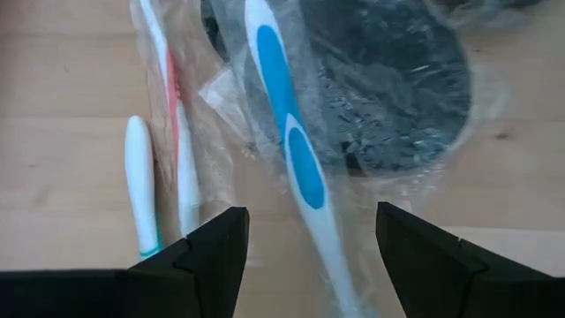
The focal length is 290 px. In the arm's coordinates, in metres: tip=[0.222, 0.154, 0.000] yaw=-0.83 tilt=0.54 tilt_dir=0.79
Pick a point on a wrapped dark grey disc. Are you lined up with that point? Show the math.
Wrapped dark grey disc: at (397, 88)
Going straight down, the gripper lands at: (308, 213)
Offset right in the picture: about 0.039 m
Offset up in the picture: about 0.053 m
Picture right, in the arm's axes = (cos(yaw), sin(yaw)) = (cos(-0.83), sin(-0.83)) = (0.675, -0.738)
Picture up, in the arm's axes = (-sin(yaw), cos(yaw)) = (0.738, 0.675)
Move = offset right * picture right + offset up * picture up = 0.039 * (0.675, -0.738) + 0.053 * (0.738, 0.675) = (0.065, 0.007) m
New position = tip + move = (0.222, 0.154) + (0.065, 0.007) = (0.287, 0.161) m
Length of the move = sqrt(0.065^2 + 0.007^2) = 0.065 m
Lined up (within 0.02 m)? 0.065 >= 0.02, so no
